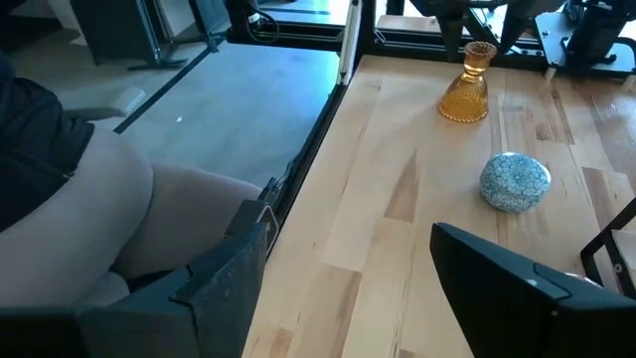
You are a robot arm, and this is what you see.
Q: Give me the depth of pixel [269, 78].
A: 82.6 inches
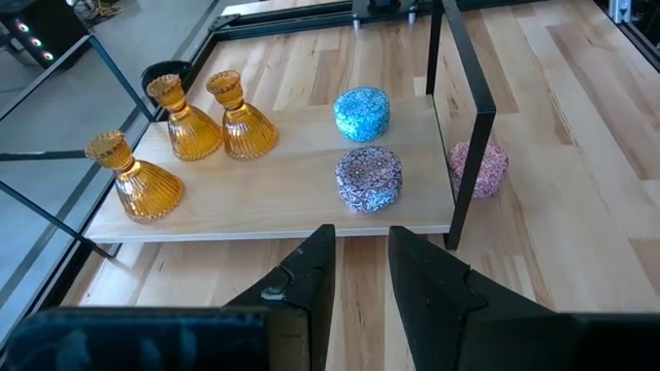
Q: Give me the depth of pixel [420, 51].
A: 22.9 inches
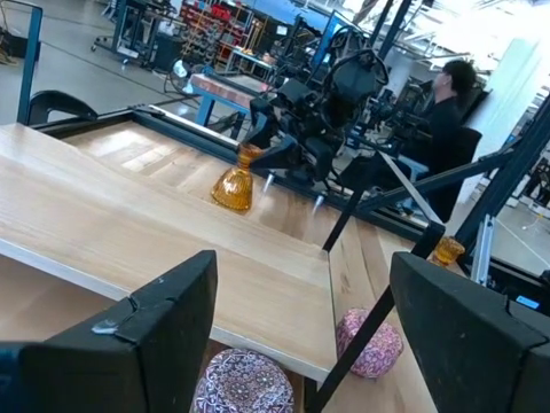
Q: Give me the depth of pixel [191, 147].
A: 31.8 inches
